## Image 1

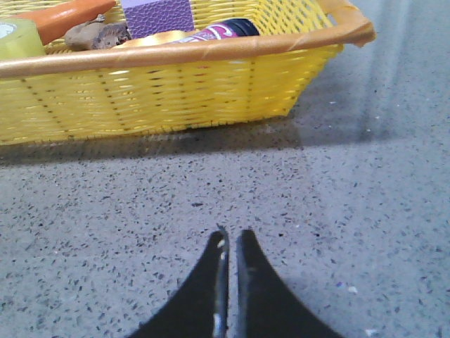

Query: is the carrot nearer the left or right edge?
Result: left
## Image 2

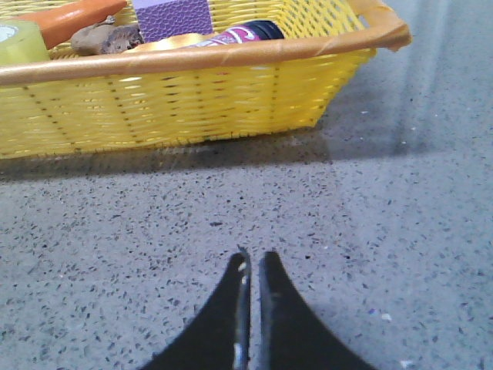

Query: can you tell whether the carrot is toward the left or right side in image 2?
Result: left
